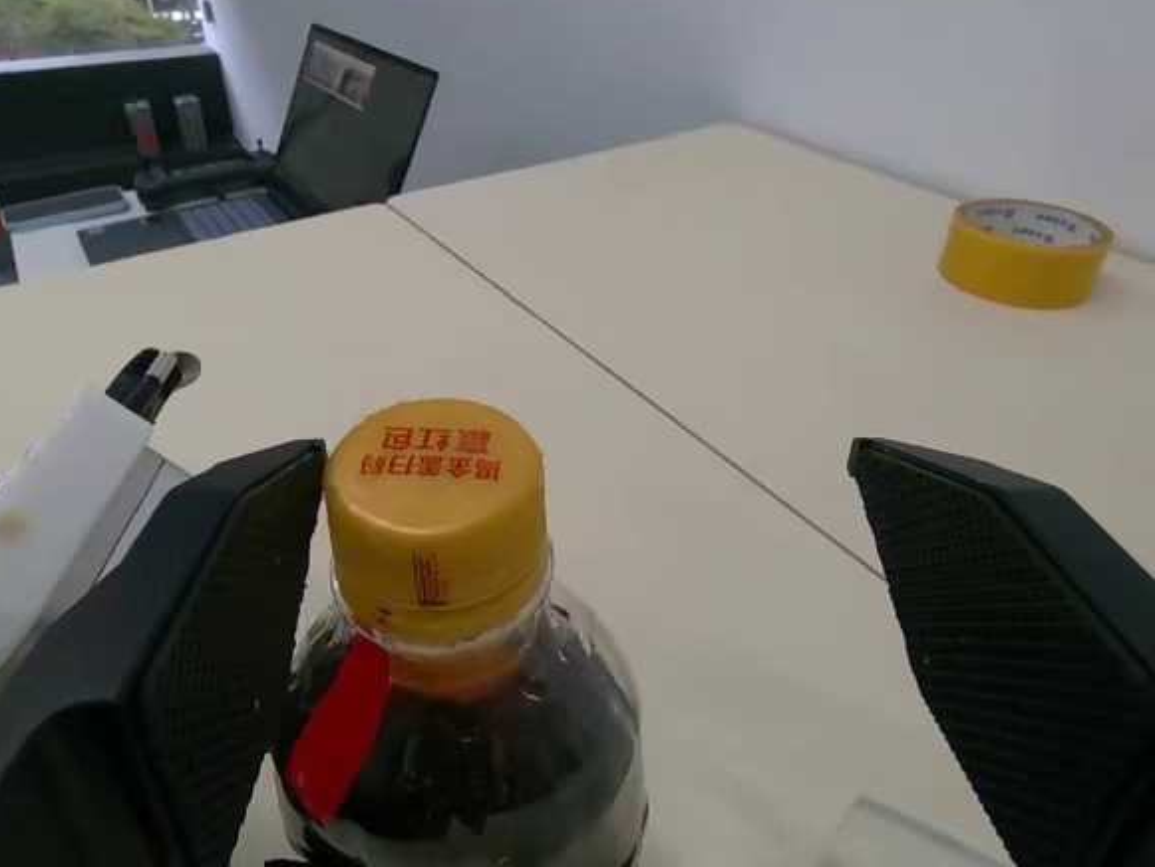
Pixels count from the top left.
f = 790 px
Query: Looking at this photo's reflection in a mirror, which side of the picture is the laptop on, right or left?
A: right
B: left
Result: A
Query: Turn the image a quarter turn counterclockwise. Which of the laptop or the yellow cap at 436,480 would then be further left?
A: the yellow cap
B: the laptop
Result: B
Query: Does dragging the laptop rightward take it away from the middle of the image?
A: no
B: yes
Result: A
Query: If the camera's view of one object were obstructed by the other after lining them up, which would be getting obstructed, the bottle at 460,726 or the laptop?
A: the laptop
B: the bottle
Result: A
